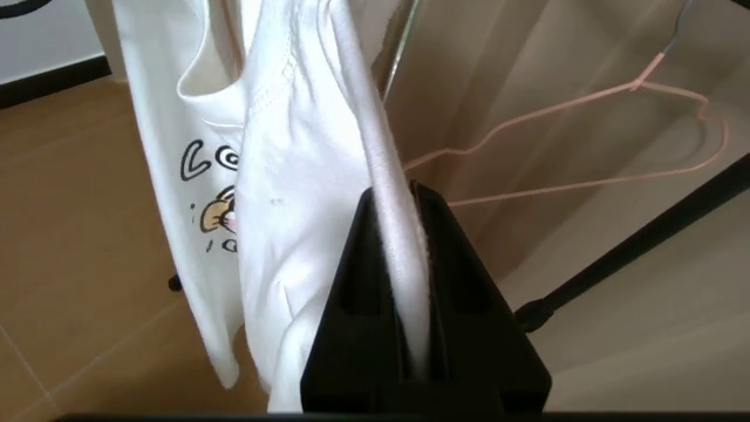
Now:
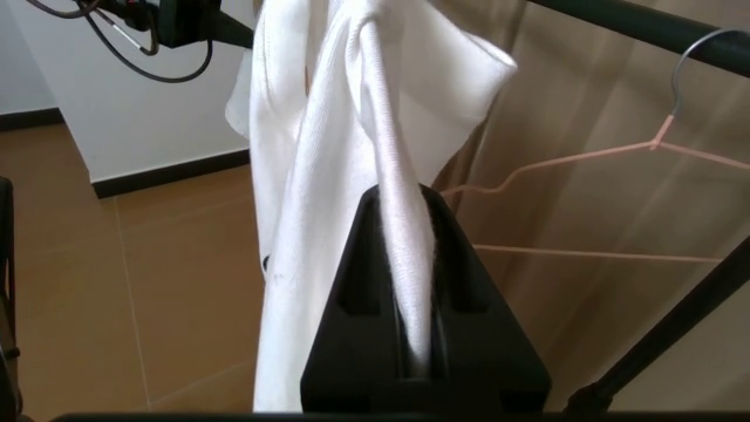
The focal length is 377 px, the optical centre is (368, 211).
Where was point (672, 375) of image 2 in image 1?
[572, 263]
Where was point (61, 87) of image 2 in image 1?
out of view
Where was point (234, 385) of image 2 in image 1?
[148, 345]
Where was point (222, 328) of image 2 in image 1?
[113, 289]
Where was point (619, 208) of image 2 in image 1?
[543, 123]
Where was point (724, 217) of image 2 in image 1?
[637, 131]
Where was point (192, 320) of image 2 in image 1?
[70, 288]
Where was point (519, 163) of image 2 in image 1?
[442, 77]
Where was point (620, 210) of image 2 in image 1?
[544, 125]
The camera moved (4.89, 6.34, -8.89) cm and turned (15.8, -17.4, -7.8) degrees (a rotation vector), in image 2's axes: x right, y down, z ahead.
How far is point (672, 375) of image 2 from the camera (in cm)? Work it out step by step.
Match in image 1: (572, 263)
Lens distortion: too large to triangulate
Depth ~ 57.2 cm
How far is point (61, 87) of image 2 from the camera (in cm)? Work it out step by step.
Match in image 1: out of view, so can't triangulate
Depth ~ 132.4 cm
